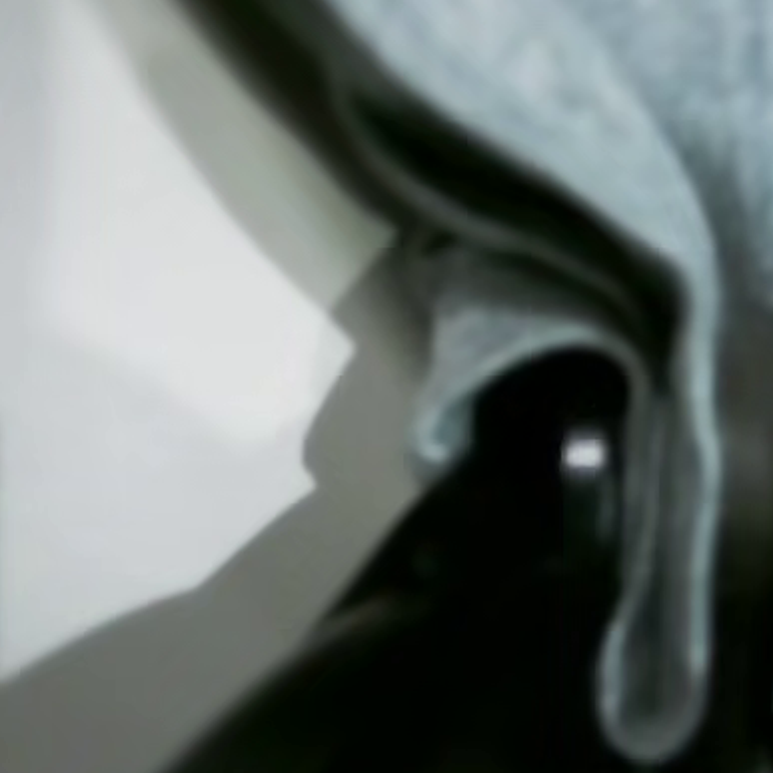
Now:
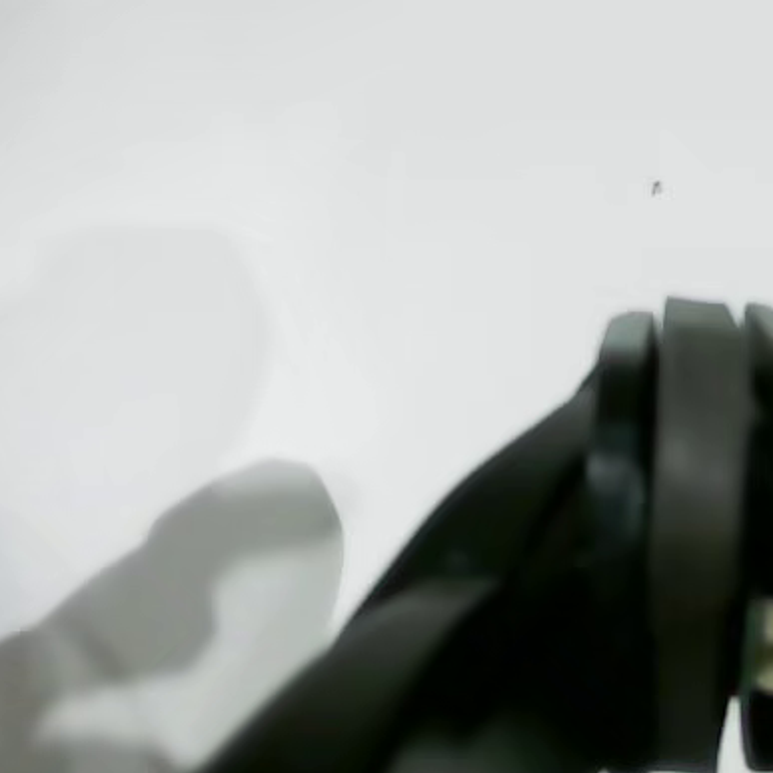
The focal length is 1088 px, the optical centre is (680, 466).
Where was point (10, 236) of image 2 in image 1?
out of view
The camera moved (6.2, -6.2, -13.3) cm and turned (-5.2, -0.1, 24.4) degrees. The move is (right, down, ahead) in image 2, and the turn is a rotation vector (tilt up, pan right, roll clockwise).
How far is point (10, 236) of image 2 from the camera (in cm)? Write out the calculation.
In image 1: out of view, so can't triangulate
Depth by eye ≈ 20.0 cm
